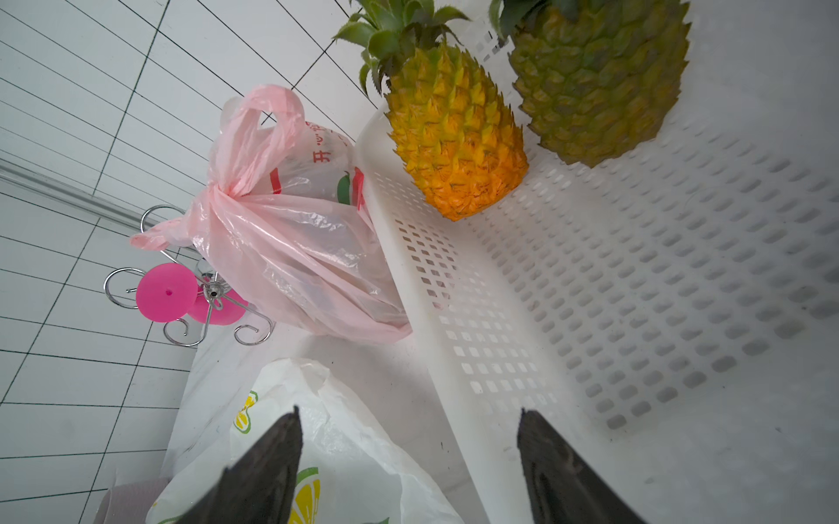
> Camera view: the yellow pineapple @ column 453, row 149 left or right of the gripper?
right
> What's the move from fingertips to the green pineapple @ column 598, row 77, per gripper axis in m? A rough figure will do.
right: 0.11 / up: 0.10 / forward: 0.14
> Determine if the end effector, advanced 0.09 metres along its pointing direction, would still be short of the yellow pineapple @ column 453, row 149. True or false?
True.
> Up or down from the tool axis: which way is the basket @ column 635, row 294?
down
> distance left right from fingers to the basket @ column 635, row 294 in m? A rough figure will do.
right: 0.16
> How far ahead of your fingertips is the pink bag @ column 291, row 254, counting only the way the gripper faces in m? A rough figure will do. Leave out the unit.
0.15
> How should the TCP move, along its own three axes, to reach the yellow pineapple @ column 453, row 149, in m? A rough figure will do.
right: 0.03 / up: 0.06 / forward: 0.18
